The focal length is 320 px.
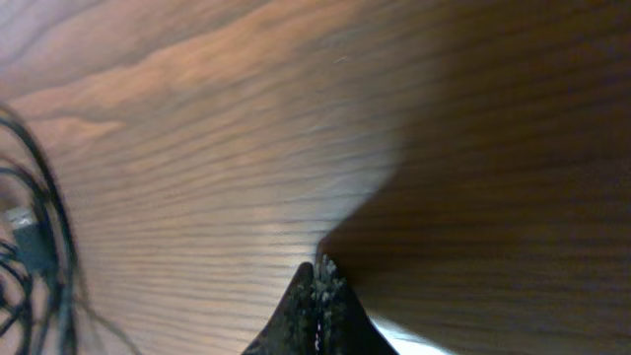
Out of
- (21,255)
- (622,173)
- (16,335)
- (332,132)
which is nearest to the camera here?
(622,173)

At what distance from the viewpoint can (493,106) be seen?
0.07 m

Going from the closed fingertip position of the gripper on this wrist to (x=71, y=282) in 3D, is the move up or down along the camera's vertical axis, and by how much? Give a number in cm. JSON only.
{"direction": "down", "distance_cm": 2.8}

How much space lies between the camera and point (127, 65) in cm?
12.1

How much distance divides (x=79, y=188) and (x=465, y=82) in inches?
7.00

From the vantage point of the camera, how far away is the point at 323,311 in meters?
0.07

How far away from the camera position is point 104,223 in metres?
0.15

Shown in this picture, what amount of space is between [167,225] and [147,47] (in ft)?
0.22

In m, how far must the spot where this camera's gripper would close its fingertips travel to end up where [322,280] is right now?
0.02

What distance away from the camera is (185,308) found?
0.14 m

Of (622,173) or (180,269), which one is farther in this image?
(180,269)

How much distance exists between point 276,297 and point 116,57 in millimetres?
109

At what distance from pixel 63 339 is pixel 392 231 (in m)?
0.23

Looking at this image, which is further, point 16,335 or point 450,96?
point 16,335

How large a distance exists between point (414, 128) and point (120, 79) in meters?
0.12

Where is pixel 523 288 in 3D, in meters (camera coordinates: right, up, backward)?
(0.047, -0.025, -0.070)

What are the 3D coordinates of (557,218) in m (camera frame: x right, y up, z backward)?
(0.050, -0.009, -0.064)

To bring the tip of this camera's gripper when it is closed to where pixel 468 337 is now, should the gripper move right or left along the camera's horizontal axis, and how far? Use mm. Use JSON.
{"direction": "right", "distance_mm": 39}

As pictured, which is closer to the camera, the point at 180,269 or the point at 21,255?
the point at 180,269

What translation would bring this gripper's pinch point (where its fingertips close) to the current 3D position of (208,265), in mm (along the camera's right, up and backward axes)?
(-39, 1, -27)

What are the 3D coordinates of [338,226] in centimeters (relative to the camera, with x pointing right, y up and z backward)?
(0.7, -1.4, -9.0)

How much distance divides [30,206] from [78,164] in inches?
2.95

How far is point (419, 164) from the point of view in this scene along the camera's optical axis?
0.07 metres

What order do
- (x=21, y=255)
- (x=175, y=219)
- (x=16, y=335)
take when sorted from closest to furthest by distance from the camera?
(x=175, y=219)
(x=21, y=255)
(x=16, y=335)

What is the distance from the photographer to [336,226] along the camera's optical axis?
9.0 centimetres

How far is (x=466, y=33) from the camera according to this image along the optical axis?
6.5 centimetres

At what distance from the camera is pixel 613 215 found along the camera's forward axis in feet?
0.20
